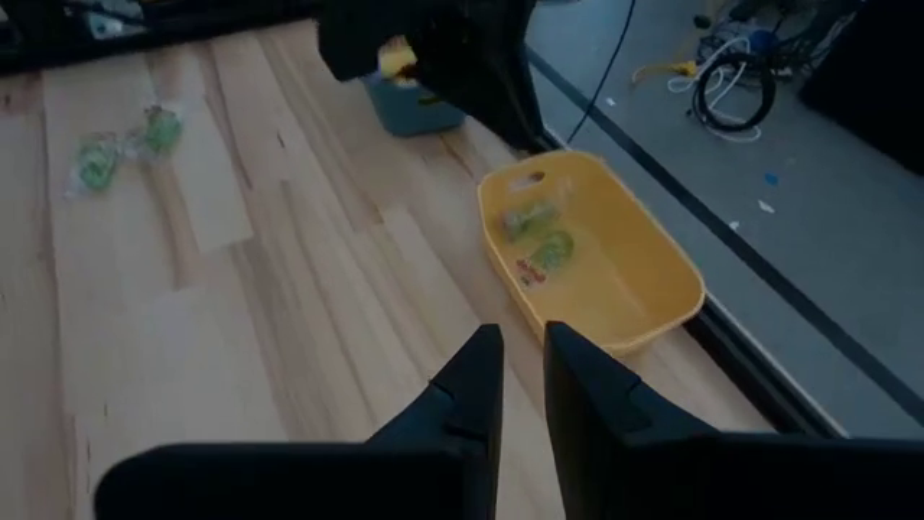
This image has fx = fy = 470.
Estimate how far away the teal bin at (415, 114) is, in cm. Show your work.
Actual span ~ 8.3 cm
Edge pixels: (374, 104), (462, 121)
Apparent span = sqrt((462 - 374)**2 + (121 - 104)**2) = 90 px
Depth = focal length * actual span / apparent span = 470 * 8.3 / 90 = 43.3 cm
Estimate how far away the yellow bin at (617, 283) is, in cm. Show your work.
Actual span ~ 11.0 cm
Edge pixels: (511, 294), (646, 211)
Apparent span = sqrt((646 - 511)**2 + (294 - 211)**2) = 158 px
Depth = focal length * actual span / apparent span = 470 * 11.0 / 158 = 32.7 cm
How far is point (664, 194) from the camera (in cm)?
161.7
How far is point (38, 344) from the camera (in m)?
0.302
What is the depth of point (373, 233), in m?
0.374
